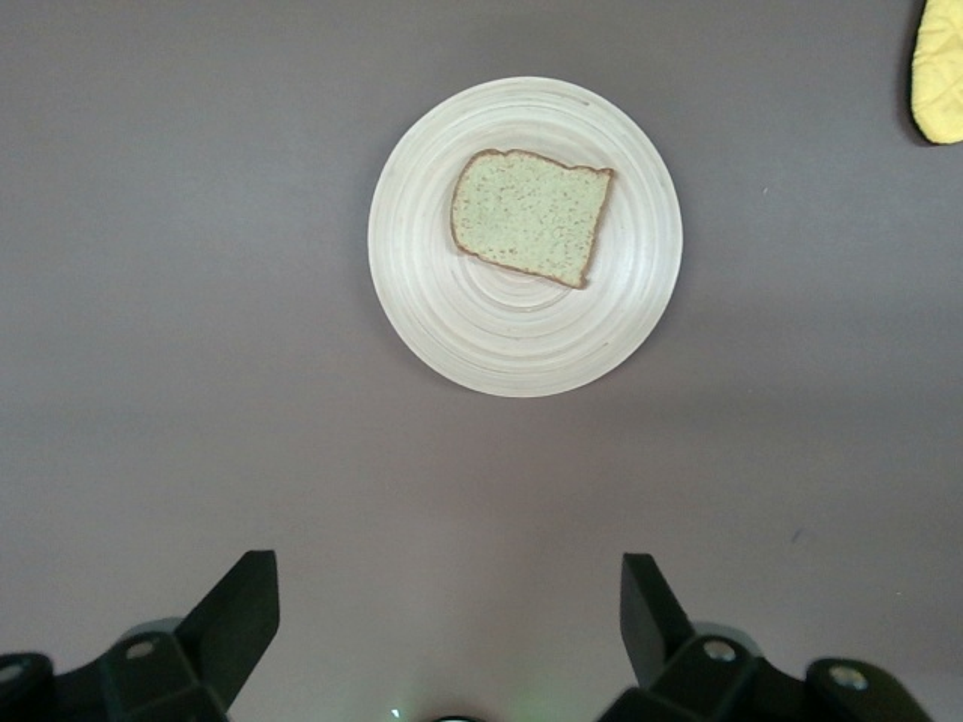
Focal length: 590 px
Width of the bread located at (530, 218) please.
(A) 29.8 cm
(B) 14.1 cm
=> B
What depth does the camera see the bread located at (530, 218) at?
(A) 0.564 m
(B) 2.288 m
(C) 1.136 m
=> A
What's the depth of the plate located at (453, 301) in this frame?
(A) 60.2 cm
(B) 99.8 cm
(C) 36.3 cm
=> A
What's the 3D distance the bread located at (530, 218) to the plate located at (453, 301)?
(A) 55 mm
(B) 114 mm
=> B
